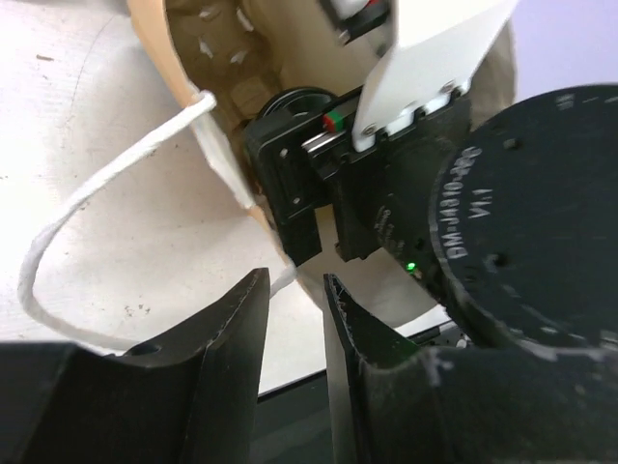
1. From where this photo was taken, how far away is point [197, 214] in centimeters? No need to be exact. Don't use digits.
thirty-nine centimetres
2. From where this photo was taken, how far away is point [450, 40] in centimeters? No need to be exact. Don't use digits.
twelve centimetres
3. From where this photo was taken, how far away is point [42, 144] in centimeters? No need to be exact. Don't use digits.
thirty-two centimetres
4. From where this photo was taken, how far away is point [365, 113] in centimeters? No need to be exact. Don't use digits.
fourteen centimetres
